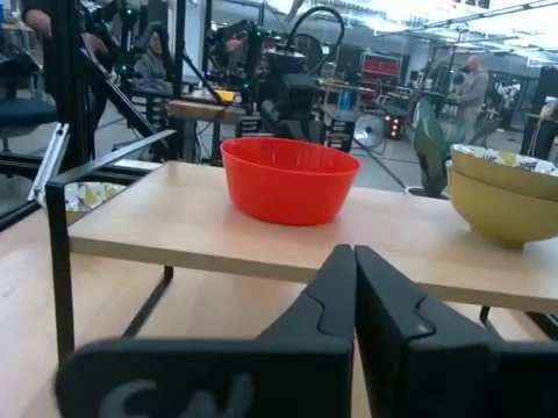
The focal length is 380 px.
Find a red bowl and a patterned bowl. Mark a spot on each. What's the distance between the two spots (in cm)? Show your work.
Red bowl: pixel (288, 174), depth ≈ 27.8 cm
Patterned bowl: pixel (529, 175), depth ≈ 27.6 cm
Difference in the image plane ≈ 17.7 cm
Depth difference = 27.8 − 27.6 = 0.2 cm
Straight-line distance = √(difference in the image plane² + depth difference²) = √(17.7² + 0.2²) = 17.7 cm
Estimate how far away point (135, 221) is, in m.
0.267
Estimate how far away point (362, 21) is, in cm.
379.1
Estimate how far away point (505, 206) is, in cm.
29.3
